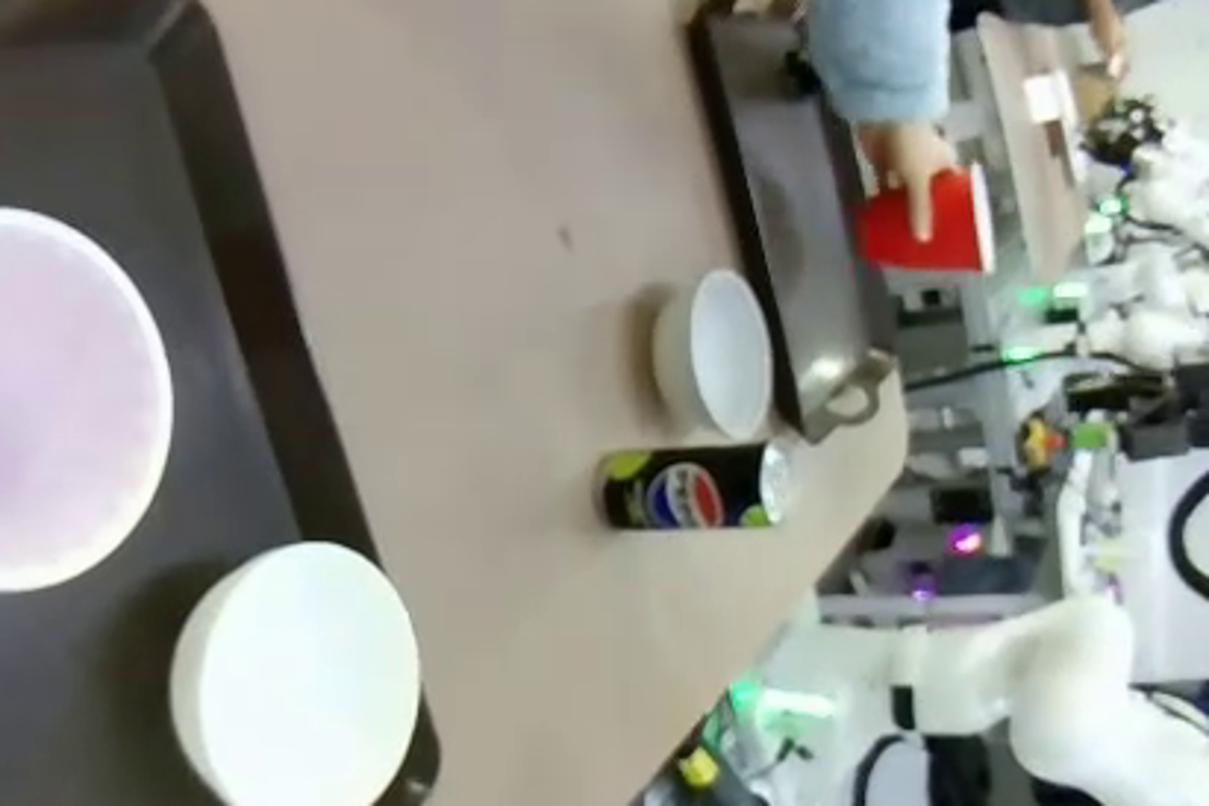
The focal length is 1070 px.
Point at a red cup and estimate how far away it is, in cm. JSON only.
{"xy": [963, 219], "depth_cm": 84.2}
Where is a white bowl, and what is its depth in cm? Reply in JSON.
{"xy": [298, 654], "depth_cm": 39.5}
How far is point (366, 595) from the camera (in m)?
0.42
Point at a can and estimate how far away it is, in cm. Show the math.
Location: (675, 489)
Endpoints: (598, 495), (789, 483)
Apparent size = √((789 - 598)² + (495 - 483)²) = 191 px
Physical size ≈ 11.7 cm
Distance = focal length × physical size / apparent size = 1070 × 11.7 / 191 = 65.5 cm
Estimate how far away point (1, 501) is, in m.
0.30
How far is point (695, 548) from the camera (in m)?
0.75
